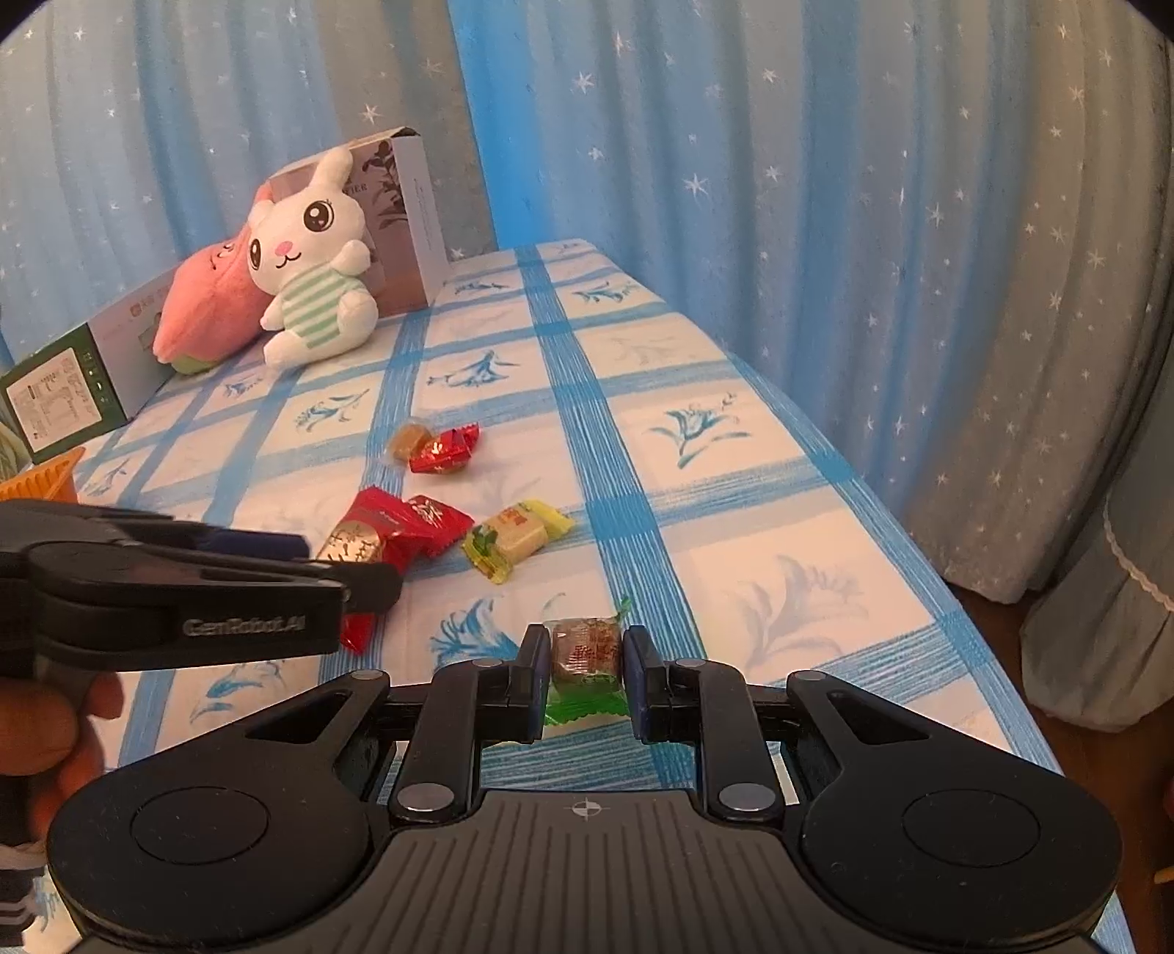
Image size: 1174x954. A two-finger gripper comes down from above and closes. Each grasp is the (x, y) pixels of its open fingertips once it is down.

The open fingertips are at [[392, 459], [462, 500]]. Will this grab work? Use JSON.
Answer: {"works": false, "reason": "slips"}

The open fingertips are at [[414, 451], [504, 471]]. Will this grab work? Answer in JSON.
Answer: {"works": true}

